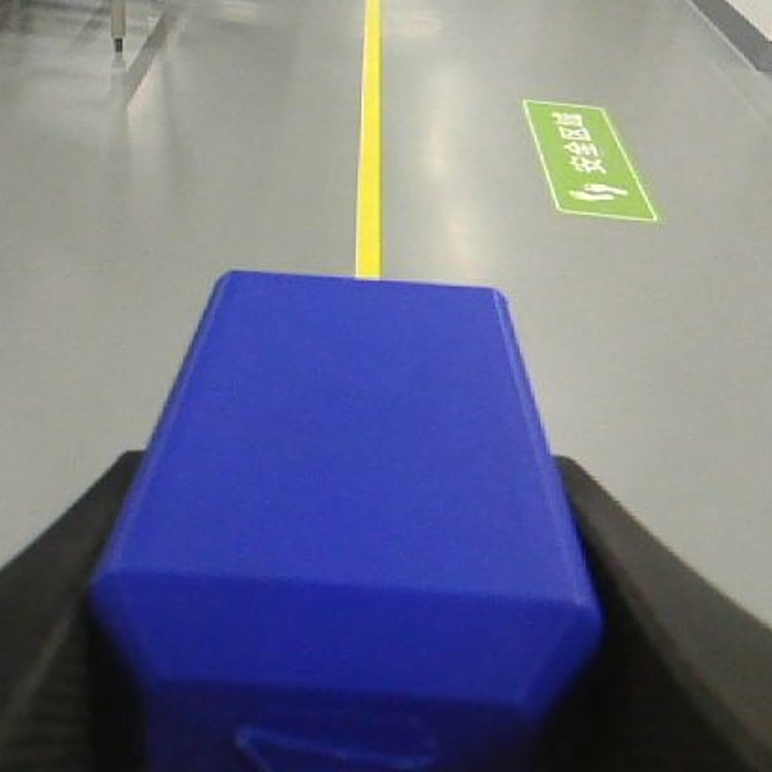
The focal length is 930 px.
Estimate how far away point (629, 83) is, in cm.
318.4
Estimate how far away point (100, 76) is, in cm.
273.5
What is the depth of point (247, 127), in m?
2.56
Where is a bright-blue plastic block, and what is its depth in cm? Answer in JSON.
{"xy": [341, 582], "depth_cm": 8.3}
